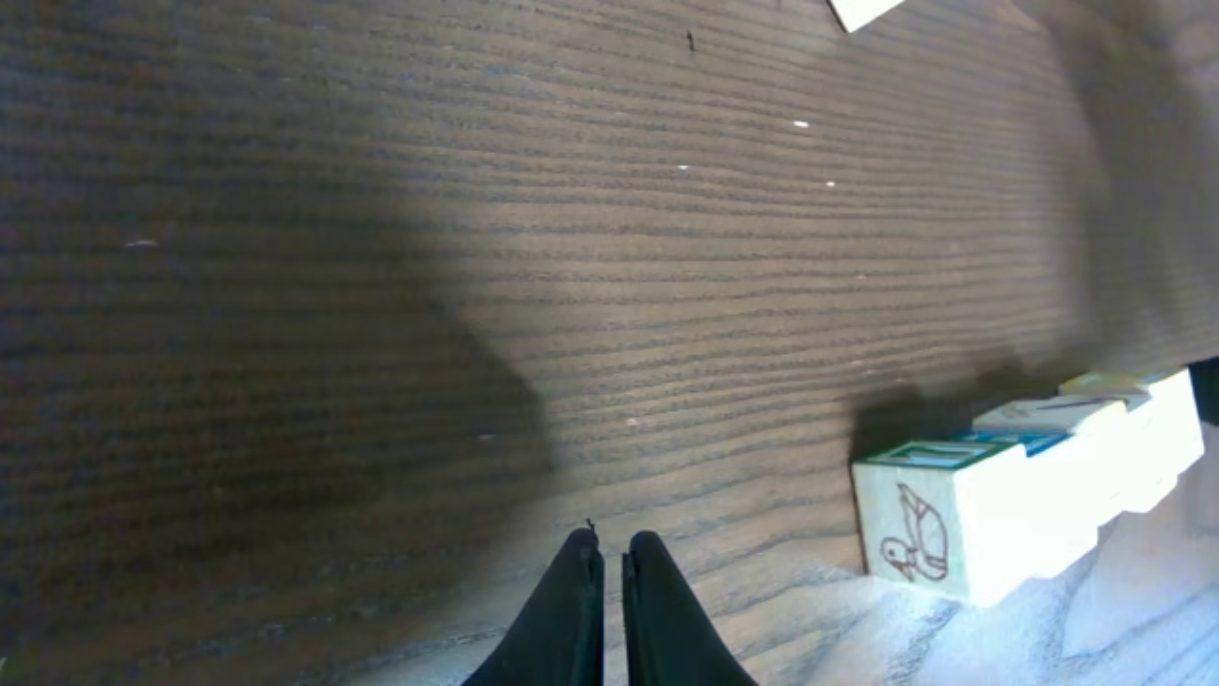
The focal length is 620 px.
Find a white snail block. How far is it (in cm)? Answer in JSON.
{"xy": [1086, 475], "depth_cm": 16.6}
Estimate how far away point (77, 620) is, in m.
0.079
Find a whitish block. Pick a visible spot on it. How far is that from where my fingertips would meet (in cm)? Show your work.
Where the fingertips would meet: at (607, 564), depth: about 9.5 cm
Whitish block: at (934, 486), depth: about 14.3 cm
Forward = object depth - fingertip depth = 14.3 - 9.5 = 4.8 cm
Right of the fingertips: about 7.6 cm
Down from the fingertips: about -0.1 cm
Straight-line distance = sqrt(forward^2 + right^2 + down^2) = sqrt(4.8^2 + 7.6^2 + (-0.1)^2) = 9.0 cm
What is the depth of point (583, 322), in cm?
12.3
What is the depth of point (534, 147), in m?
0.121
